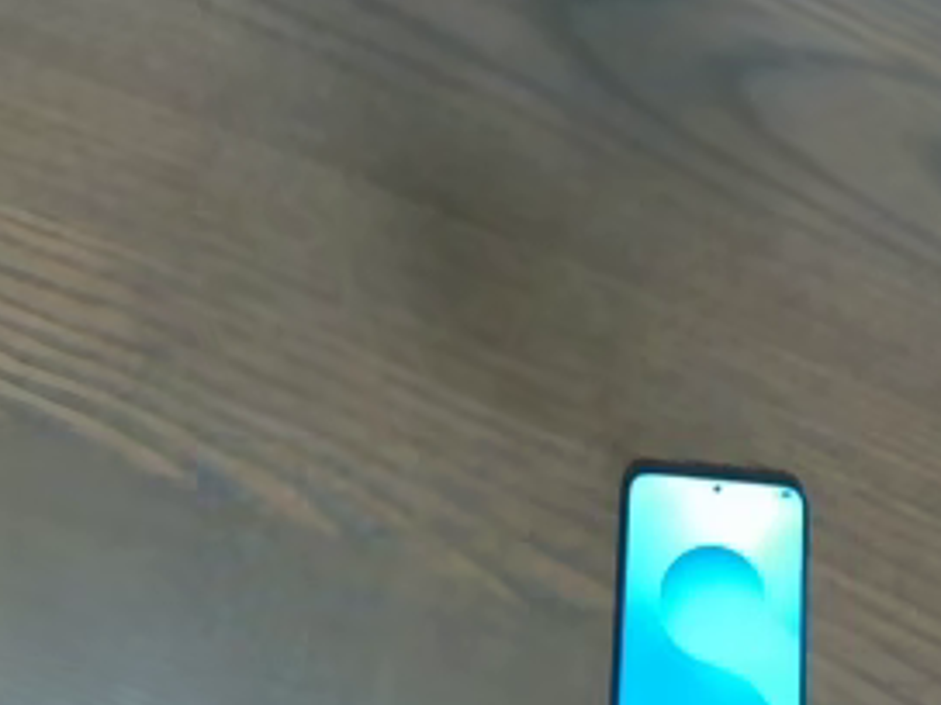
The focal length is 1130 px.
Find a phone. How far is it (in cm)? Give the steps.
Pixel: (714, 523)
Edges: (612, 678), (803, 682)
Size in the image = sqrt((803 - 612)^2 + (682 - 678)^2) = 191 px
Real size ≈ 7.5 cm
Depth = focal length * real size / size in the image = 1130 * 7.5 / 191 = 44.4 cm
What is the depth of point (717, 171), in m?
0.49
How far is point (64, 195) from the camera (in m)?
0.46
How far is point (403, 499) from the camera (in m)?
0.44
